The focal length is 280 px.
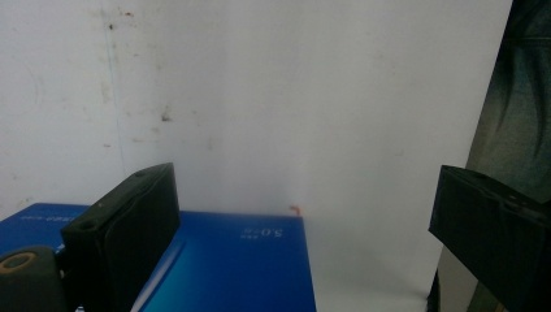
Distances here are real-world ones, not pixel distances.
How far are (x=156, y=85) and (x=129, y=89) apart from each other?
0.02 meters

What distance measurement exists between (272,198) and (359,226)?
0.283 feet

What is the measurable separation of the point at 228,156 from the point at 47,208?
6.56 inches

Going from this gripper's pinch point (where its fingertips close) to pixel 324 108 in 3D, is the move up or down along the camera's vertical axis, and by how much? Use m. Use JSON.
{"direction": "up", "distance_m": 0.046}

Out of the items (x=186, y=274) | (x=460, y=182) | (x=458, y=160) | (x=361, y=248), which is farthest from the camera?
(x=361, y=248)

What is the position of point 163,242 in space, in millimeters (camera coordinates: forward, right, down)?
(86, -35, 26)

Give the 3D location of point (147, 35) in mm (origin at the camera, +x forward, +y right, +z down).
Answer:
(210, -96, -90)

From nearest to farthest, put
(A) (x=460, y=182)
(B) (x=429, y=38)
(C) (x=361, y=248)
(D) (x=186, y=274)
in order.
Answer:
(A) (x=460, y=182) → (D) (x=186, y=274) → (B) (x=429, y=38) → (C) (x=361, y=248)

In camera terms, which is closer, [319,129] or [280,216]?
[319,129]

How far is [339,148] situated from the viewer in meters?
0.24

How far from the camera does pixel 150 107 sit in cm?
22.7

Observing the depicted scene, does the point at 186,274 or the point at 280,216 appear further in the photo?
the point at 280,216

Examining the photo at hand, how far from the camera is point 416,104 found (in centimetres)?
22.6

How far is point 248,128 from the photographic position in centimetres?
23.2

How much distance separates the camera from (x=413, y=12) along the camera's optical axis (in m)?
0.20

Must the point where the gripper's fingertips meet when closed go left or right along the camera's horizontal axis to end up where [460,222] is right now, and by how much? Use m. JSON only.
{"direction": "right", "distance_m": 0.044}

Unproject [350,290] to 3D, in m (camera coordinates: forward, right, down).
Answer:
(0.287, 0.076, 0.137)

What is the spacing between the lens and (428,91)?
0.731 feet

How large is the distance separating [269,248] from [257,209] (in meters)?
0.05

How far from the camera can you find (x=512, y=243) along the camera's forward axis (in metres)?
0.07

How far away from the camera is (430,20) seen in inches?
8.12

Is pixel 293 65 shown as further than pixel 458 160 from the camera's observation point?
No

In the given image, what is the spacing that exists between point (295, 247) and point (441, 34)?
0.19 m

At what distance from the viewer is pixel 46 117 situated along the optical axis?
0.23 metres

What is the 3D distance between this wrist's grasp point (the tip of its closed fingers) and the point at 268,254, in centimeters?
11.3

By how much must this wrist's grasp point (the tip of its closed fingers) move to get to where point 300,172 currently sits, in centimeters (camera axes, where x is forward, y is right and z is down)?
(13.1, 1.2, 0.6)

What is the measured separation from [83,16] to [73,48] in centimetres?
2.6
